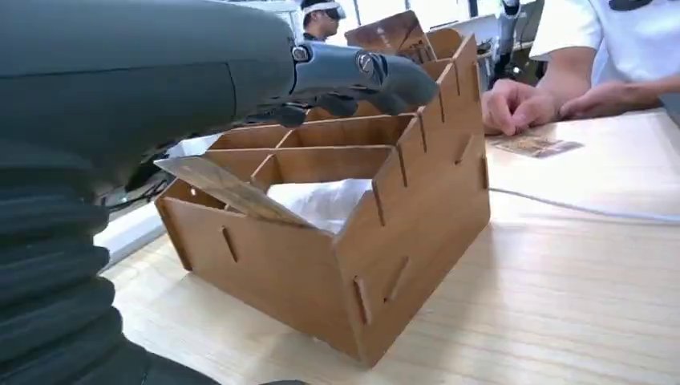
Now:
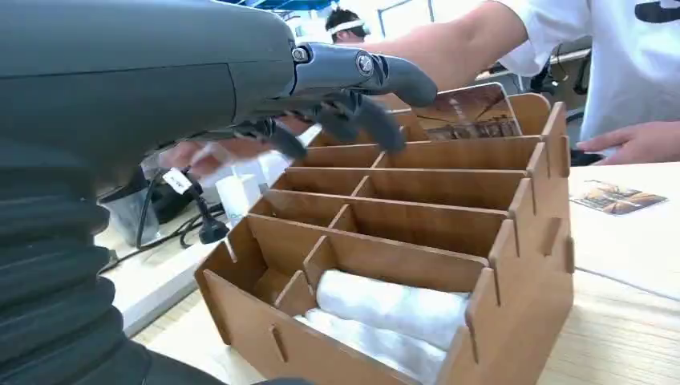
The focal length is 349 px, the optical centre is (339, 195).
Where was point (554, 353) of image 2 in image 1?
[468, 252]
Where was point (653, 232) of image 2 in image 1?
[567, 168]
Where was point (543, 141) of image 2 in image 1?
[452, 62]
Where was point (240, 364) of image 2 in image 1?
[199, 283]
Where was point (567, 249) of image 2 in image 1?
[481, 166]
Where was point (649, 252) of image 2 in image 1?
[559, 182]
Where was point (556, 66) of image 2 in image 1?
[518, 53]
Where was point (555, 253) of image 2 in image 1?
[467, 165]
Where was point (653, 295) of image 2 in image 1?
[554, 210]
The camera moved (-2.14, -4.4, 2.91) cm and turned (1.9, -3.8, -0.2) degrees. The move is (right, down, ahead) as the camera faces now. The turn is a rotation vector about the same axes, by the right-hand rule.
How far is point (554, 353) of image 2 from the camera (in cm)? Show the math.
In image 1: (468, 252)
Lens distortion: small
Corrected for the turn = (468, 252) rotated by (-1.9, 3.8, 0.2) degrees = (496, 266)
Parallax in y = 266 - 353 = -87 px
Pixels from centre = 266 - 195 = 71 px
Depth = (focal length × move down - pixels from centre × move ahead) / parallax = (349 × (-4.4) - 71 × 2.91) / (-87) = (-1535.6 - 206.61) / (-87) = -1742.21 / (-87) = 20.0 cm
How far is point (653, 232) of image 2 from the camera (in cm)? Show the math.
In image 1: (567, 168)
Lens distortion: small
Corrected for the turn = (567, 168) rotated by (-1.9, 3.8, 0.2) degrees = (601, 179)
Parallax in y = 179 - 232 = -53 px
Pixels from centre = 179 - 195 = -16 px
Depth = (focal length × move down - pixels from centre × move ahead) / parallax = (349 × (-4.4) - (-16) × 2.91) / (-53) = (-1535.6 - (-46.56)) / (-53) = -1489.04 / (-53) = 28.1 cm
